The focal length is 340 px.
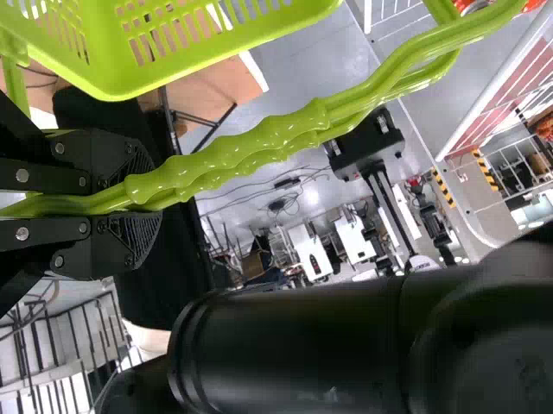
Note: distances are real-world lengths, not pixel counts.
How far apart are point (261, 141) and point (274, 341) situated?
3.96 inches

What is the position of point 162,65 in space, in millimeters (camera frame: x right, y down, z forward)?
(-103, -125, 305)

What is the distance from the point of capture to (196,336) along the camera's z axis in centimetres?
19.8

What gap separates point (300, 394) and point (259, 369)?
2.5 cm

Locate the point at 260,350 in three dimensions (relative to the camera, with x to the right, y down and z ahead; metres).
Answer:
(-0.008, 0.076, 0.174)

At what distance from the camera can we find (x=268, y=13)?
11.36 inches

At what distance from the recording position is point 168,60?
30.4 centimetres

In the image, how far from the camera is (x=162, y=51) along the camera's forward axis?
0.995ft

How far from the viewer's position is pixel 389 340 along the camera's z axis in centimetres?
14.5

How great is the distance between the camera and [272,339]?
0.569 ft

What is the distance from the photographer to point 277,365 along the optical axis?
0.547 ft

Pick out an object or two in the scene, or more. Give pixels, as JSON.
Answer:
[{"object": "basket handles", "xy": [250, 155]}]

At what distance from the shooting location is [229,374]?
0.180m
